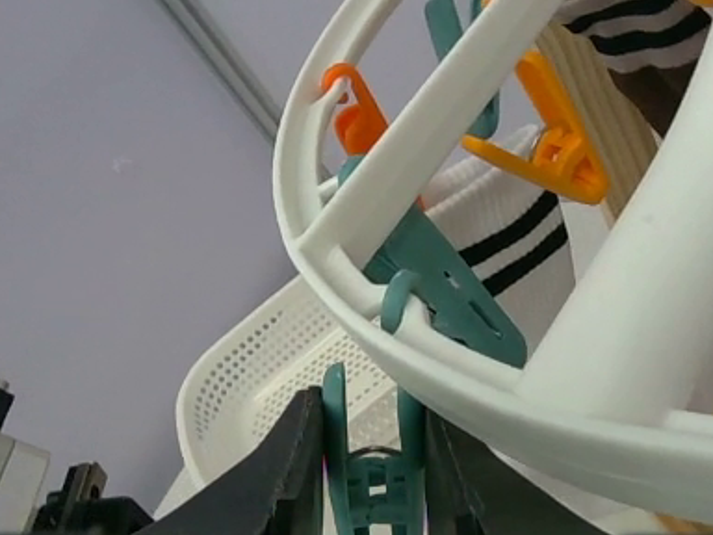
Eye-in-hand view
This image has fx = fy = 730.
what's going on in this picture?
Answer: a black gripper is holding a teal clip near a white plastic rack that has other teal and orange clips and some striped socks hanging on it, with a white perforated basket behind.
Which is the more distant of the point at (x=392, y=264) and the point at (x=513, y=524)?
Answer: the point at (x=392, y=264)
Is the teal clip at (x=377, y=483) or the point at (x=116, y=430) the nearer one?
Answer: the teal clip at (x=377, y=483)
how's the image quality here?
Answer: it's evenly lit and fairly clear, though a bit soft.
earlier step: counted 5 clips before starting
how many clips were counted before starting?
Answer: 5 clips
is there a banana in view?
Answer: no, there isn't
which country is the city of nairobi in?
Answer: nairobi is in kenya.
